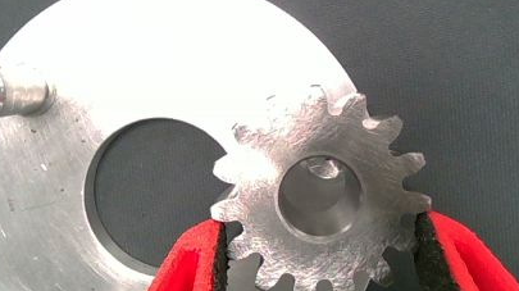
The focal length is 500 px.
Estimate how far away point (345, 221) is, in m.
0.093
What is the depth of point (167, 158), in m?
0.157
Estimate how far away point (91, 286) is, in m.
0.156
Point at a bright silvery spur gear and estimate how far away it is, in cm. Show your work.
Position in the image: (336, 221)
Edge pixels: (233, 150), (412, 246)
Size in pixels = √((412 - 233)² + (246 - 150)²) = 203 px
Real size ≈ 3.7 cm
Distance = focal length × real size / size in pixels = 500 × 3.7 / 203 = 9.1 cm
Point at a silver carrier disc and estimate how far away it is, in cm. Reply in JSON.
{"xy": [196, 51], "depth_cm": 14.9}
